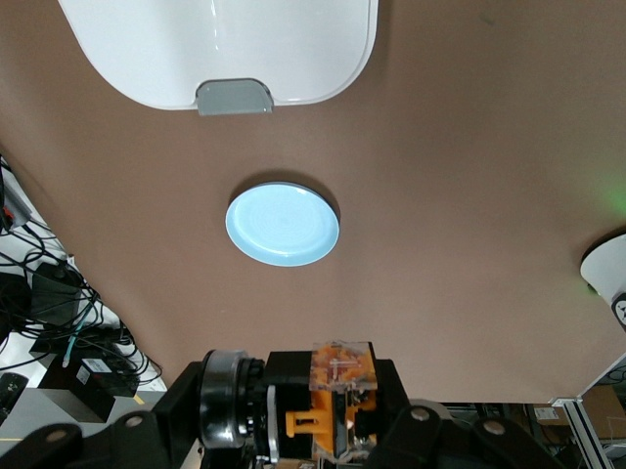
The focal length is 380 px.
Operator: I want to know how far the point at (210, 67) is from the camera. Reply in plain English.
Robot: The range from the camera to the point at (210, 67) is 31.0 centimetres.
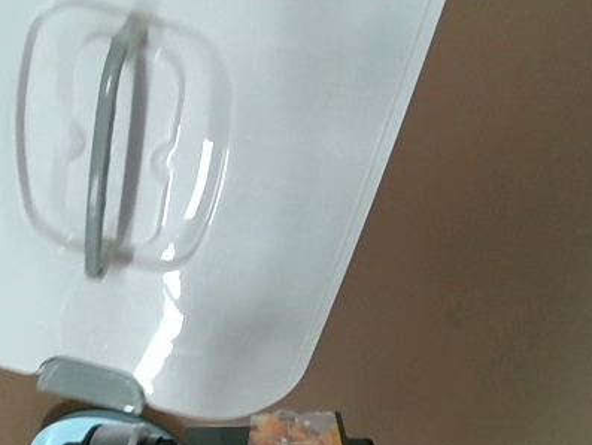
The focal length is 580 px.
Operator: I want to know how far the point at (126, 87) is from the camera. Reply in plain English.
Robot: The range from the camera to the point at (126, 87) is 25.4 centimetres.
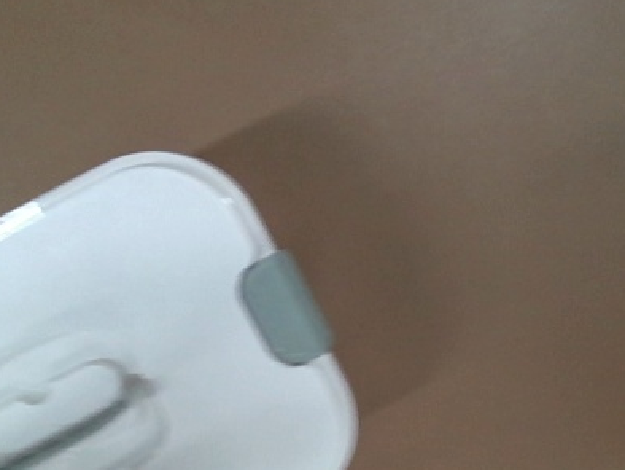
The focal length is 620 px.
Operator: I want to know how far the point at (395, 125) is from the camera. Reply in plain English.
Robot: The range from the camera to the point at (395, 125) is 49.3 centimetres.
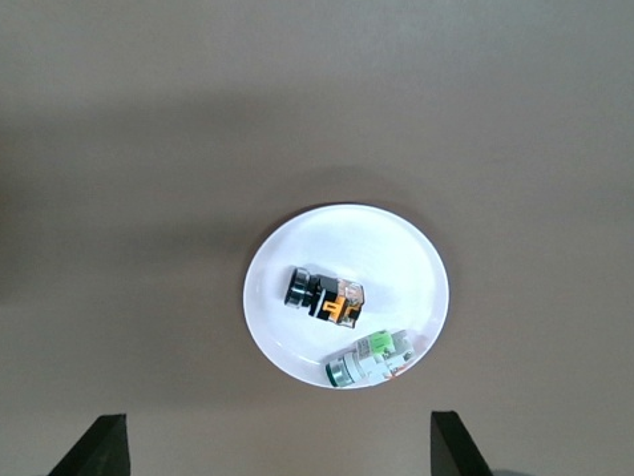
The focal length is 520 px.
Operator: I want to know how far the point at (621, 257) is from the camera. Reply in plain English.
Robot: The range from the camera to the point at (621, 257) is 46.8 centimetres.
